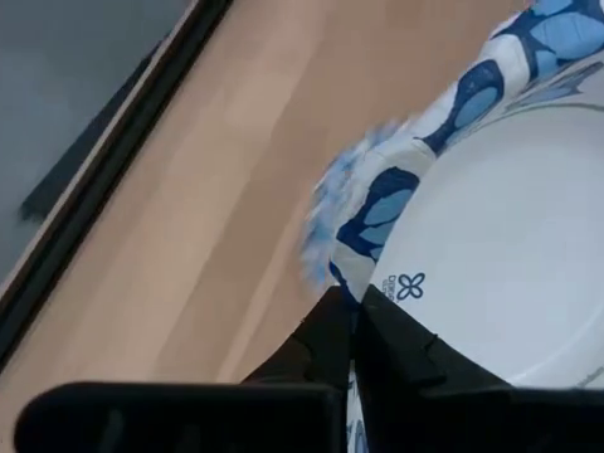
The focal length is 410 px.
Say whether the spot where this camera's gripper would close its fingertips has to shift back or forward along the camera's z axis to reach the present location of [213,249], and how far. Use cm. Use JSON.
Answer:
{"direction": "forward", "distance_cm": 22.7}

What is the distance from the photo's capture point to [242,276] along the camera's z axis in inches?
13.06

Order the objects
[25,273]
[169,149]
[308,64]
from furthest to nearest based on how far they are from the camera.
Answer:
[308,64]
[169,149]
[25,273]

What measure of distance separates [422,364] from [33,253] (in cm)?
32.3

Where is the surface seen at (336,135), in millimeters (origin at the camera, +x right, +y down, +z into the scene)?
(33, -85, 382)

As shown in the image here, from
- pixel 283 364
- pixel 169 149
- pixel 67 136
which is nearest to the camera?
pixel 283 364

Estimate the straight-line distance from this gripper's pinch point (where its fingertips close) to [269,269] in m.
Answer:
0.23

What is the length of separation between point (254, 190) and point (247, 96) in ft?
0.32

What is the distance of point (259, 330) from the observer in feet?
1.05

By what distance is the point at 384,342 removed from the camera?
7.0 centimetres

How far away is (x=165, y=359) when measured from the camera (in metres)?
0.31

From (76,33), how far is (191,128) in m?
1.38

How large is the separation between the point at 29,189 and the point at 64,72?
0.42 metres

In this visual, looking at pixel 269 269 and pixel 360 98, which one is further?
pixel 360 98

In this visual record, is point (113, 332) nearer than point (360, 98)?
Yes

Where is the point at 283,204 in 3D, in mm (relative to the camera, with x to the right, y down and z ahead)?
(-16, -19, 355)

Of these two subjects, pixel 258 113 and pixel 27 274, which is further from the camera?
pixel 258 113

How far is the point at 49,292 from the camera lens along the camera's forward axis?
312 millimetres

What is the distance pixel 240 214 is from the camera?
0.35 m

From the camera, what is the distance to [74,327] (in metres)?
0.31

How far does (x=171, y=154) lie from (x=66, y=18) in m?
1.45

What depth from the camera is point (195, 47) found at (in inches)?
15.16

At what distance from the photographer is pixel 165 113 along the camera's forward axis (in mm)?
369

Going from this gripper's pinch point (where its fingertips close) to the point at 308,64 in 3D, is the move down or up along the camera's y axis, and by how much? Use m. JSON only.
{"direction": "up", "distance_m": 0.179}

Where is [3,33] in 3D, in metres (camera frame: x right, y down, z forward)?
(-1.014, -0.655, 1.391)

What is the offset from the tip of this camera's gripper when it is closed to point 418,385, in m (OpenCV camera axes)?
(0.004, 0.002, -0.053)

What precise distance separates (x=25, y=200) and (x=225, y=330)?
1.21m
